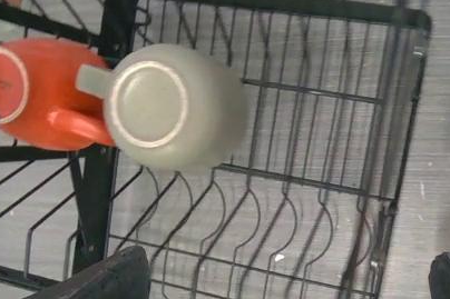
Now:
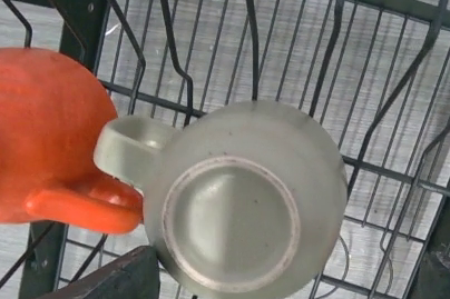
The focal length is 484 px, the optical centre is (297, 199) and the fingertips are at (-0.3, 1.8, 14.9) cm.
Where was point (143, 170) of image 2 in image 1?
[101, 83]
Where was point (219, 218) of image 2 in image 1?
[141, 100]
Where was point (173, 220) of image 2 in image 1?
[115, 105]
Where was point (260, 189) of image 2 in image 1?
[165, 80]
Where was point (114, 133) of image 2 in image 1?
[87, 66]
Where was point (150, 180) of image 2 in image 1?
[104, 86]
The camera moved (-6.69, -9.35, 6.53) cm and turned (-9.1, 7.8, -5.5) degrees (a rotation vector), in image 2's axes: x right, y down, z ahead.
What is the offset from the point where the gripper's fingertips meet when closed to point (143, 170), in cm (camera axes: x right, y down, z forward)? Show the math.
Same point in image 1: (101, 83)
Lens distortion: small
Without the rotation = (101, 83) rotated by (9.1, -7.8, 5.5) degrees = (23, -38)
Parallax in y = -38 - 170 = -208 px
Pixels from centre = -38 - 199 = -237 px
Depth = (focal length · move down - pixels from centre · move ahead) / parallax = (484 · (-9.35) - (-237) · 6.53) / (-208) = (-4525.4 - (-1547.61)) / (-208) = -2977.79 / (-208) = 14.3 cm
Right of the camera = (x - centre x) · depth / focal length = (143 - 297) · 14.3 / 484 = -4.6 cm
Down from the camera = (y - centre y) · depth / focal length = (170 - 199) · 14.3 / 484 = -0.9 cm
Offset = (right, down, depth) - fingertips = (-4.6, -0.9, 14.3) - (-0.3, 1.8, 14.9) = (-4.3, -2.7, -0.6) cm
Between the fingers? no
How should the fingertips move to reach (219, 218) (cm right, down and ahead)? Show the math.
Same point in image 1: (141, 100)
Lens distortion: small
Without the rotation = (141, 100) rotated by (9.1, -7.8, 5.5) degrees = (70, -12)
Parallax in y = -12 - 218 = -230 px
Pixels from centre = -12 - 199 = -211 px
Depth = (focal length · move down - pixels from centre · move ahead) / parallax = (484 · (-9.35) - (-211) · 6.53) / (-230) = (-4525.4 - (-1377.83)) / (-230) = -3147.57 / (-230) = 13.7 cm
Right of the camera = (x - centre x) · depth / focal length = (219 - 297) · 13.7 / 484 = -2.2 cm
Down from the camera = (y - centre y) · depth / focal length = (218 - 199) · 13.7 / 484 = 0.5 cm
Offset = (right, down, depth) - fingertips = (-2.2, 0.5, 13.7) - (-0.3, 1.8, 14.9) = (-1.9, -1.3, -1.2) cm
Between the fingers? maybe
